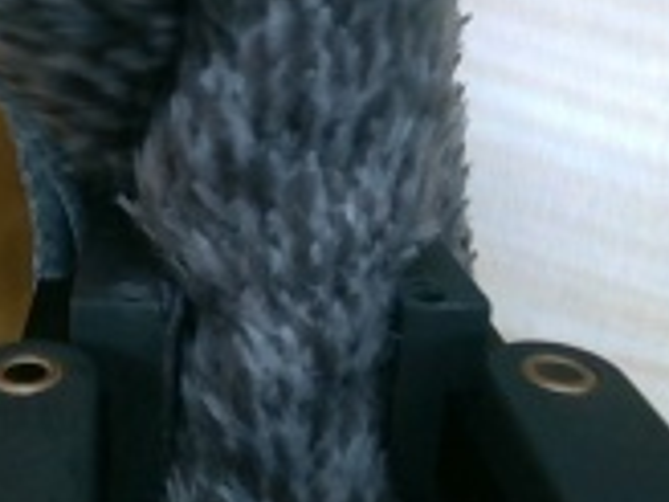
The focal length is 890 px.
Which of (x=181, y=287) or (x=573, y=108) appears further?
(x=573, y=108)

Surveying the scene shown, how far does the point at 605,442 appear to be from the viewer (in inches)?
2.73

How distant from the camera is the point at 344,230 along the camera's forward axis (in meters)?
0.076

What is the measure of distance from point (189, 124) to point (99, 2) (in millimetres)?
13

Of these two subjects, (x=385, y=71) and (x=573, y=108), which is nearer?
(x=385, y=71)

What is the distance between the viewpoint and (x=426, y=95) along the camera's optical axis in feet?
0.264

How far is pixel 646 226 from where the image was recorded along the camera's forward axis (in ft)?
0.599

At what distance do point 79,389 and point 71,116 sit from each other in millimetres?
26

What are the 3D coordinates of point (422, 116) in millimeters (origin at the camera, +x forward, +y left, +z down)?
(80, -7, -12)

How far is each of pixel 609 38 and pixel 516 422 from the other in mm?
137

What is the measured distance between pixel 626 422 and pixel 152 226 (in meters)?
0.040

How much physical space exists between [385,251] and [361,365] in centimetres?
1.0

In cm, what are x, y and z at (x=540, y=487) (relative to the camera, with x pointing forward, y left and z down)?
(6.4, -1.3, 1.6)

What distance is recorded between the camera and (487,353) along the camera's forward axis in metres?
0.080

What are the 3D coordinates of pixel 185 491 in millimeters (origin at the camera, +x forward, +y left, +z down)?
(77, 13, 21)

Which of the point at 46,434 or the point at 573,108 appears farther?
the point at 573,108

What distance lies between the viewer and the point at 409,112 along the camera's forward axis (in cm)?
7.8

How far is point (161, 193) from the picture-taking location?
7.5cm

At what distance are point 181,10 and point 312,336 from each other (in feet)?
0.099

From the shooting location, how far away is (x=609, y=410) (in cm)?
7.4

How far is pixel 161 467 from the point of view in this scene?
3.02 inches
